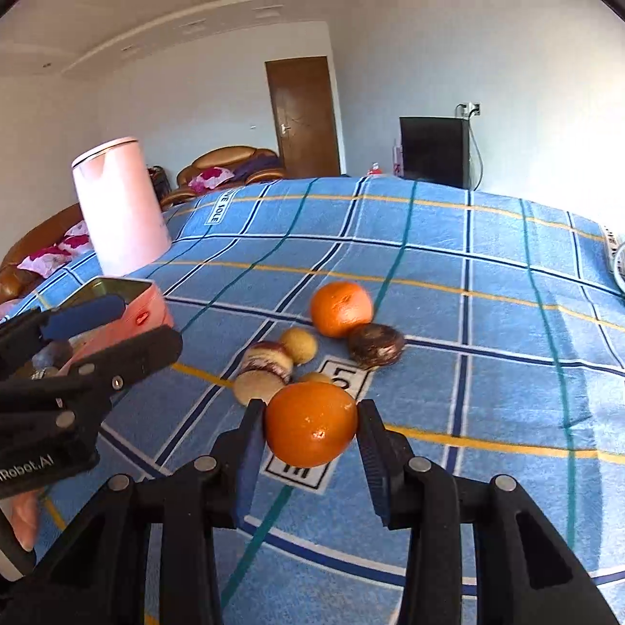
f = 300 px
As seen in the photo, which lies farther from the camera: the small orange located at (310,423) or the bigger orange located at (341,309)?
bigger orange
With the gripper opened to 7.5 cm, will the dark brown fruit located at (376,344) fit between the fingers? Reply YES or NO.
YES.
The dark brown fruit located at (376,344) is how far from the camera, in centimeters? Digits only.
18.1
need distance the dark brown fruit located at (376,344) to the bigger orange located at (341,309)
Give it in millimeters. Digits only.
37
